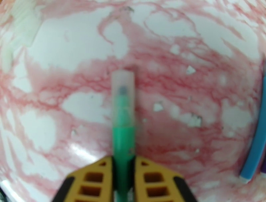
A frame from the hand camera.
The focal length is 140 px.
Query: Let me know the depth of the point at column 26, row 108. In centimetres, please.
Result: 11.8 cm
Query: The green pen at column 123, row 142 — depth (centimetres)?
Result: 8.4 cm
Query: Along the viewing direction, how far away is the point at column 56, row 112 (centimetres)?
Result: 10.9 cm
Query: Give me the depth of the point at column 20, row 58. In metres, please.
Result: 0.128 m
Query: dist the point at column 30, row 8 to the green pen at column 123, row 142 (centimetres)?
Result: 22.8 cm
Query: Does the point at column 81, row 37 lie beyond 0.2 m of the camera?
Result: no
